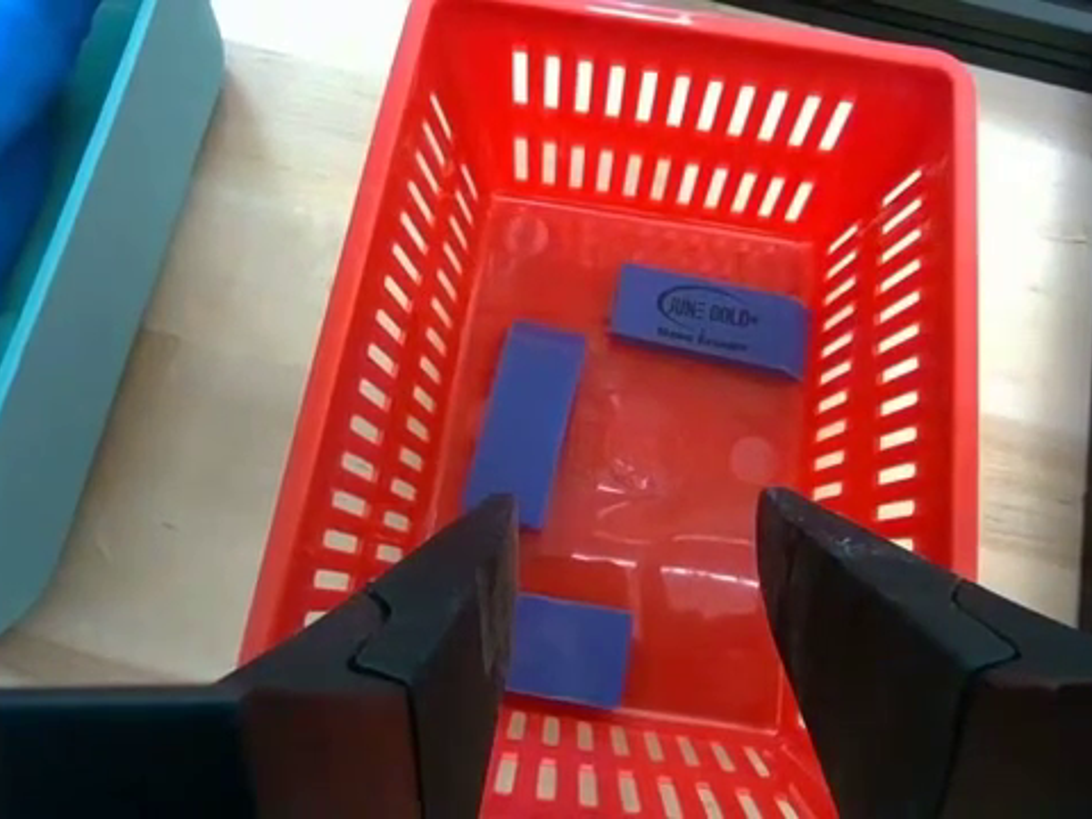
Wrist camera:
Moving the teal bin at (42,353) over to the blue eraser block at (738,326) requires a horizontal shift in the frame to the right.
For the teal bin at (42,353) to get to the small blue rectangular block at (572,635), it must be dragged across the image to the right.
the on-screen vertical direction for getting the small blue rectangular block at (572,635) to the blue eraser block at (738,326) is up
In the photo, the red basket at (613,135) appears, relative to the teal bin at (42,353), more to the right.
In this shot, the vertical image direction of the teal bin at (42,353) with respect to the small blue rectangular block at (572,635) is up.
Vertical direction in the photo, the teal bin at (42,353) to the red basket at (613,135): up.
